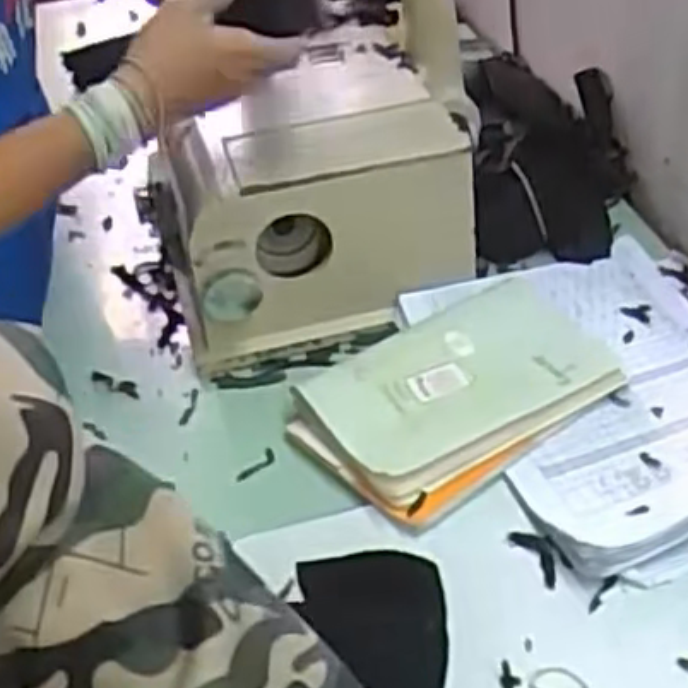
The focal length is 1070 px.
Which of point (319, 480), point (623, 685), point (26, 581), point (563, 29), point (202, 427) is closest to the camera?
point (26, 581)

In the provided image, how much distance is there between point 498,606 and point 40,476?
0.372 metres

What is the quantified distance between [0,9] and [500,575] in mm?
573

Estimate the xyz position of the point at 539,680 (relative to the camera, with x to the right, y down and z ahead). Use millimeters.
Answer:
(110, 189, 595)

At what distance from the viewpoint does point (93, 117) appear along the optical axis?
0.693 m

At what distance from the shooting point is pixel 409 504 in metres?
0.694

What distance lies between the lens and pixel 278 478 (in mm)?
757

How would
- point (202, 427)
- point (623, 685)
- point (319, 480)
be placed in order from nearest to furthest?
1. point (623, 685)
2. point (319, 480)
3. point (202, 427)

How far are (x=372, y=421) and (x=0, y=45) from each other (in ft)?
1.336

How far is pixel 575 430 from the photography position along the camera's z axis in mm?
738

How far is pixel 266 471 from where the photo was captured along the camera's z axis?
30.00 inches

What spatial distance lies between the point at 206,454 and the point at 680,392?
0.346m

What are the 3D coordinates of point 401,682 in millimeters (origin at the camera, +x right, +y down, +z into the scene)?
(33, 193, 608)

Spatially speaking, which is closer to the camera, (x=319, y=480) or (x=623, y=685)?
(x=623, y=685)

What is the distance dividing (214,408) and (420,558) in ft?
0.792

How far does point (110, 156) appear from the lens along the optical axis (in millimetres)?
709

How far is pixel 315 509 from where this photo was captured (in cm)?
72.2

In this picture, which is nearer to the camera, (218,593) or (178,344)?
(218,593)

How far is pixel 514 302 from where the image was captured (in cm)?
85.2

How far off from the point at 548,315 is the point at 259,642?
51.3 cm

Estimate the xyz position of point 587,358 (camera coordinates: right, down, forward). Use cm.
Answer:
(17.8, 1.1, 77.2)

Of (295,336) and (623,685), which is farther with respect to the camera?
(295,336)

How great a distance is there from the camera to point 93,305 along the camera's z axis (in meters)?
0.994
